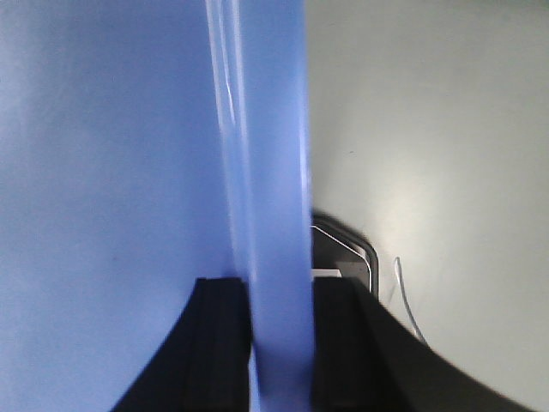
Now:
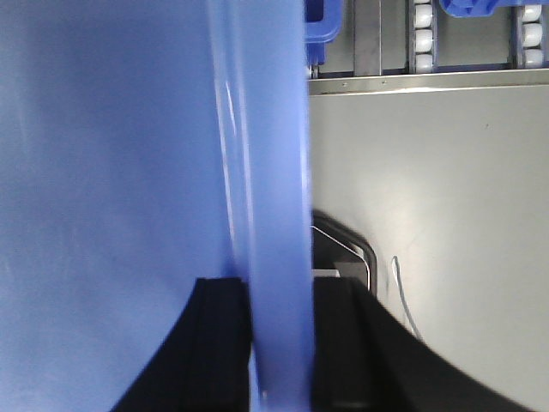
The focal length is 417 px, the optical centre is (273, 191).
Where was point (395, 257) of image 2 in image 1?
[397, 258]
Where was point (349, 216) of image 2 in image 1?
[351, 216]
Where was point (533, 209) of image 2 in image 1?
[539, 210]
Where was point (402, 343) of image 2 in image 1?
on the gripper
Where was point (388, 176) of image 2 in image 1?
[390, 176]
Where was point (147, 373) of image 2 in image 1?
on the gripper
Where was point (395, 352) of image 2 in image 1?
on the gripper
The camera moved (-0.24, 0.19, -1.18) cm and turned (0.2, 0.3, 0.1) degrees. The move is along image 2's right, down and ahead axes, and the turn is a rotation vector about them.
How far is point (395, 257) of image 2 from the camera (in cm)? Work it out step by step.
In image 1: (397, 258)
Lens distortion: small
Without the rotation = (397, 258) rotated by (-0.2, -0.3, -0.1) degrees = (395, 259)
Parallax in y = 259 - 257 = 2 px, too small to triangulate
Estimated depth ≈ 96.3 cm
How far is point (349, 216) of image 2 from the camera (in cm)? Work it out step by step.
In image 1: (351, 216)
Lens distortion: small
Without the rotation = (351, 216) rotated by (-0.2, -0.3, -0.1) degrees = (349, 217)
Parallax in y = 217 - 216 = 1 px, too small to triangulate
Estimated depth ≈ 102.6 cm
